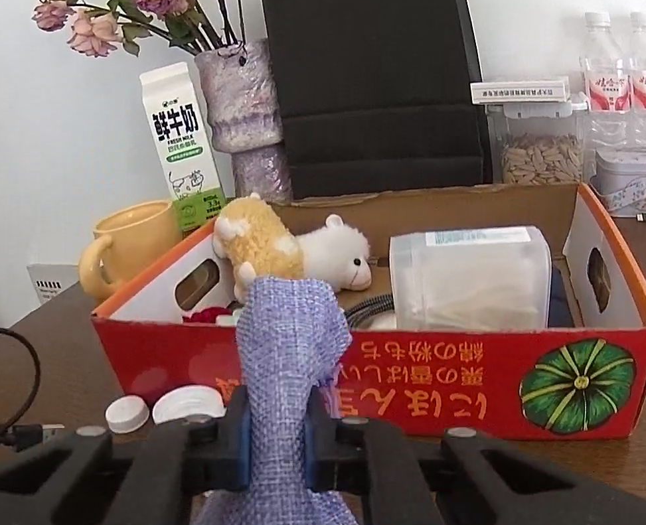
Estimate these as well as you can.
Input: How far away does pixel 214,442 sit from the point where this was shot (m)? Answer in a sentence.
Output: The depth of pixel 214,442 is 0.094 m.
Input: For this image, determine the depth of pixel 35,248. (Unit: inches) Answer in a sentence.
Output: Relative to the camera, pixel 35,248 sits at a depth of 47.5 in.
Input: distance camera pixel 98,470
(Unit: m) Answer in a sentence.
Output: Measured from the camera, pixel 98,470 is 0.072 m away.
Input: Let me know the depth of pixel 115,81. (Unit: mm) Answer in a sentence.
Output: The depth of pixel 115,81 is 852 mm.
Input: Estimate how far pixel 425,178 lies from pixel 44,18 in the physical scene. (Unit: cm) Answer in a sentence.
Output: A string stretched from pixel 44,18 to pixel 425,178 would measure 61.3 cm.
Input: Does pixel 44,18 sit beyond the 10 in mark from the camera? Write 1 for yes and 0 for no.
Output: 1
